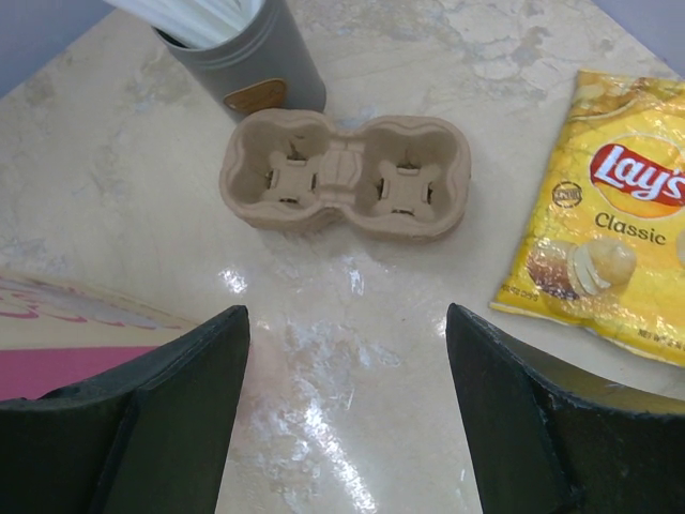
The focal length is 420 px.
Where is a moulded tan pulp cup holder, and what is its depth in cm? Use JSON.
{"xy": [393, 176], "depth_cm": 38.9}
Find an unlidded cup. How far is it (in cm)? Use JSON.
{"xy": [262, 69], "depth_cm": 34.1}
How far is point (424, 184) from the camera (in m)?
0.383
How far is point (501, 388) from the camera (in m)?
0.095
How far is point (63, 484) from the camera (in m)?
0.057
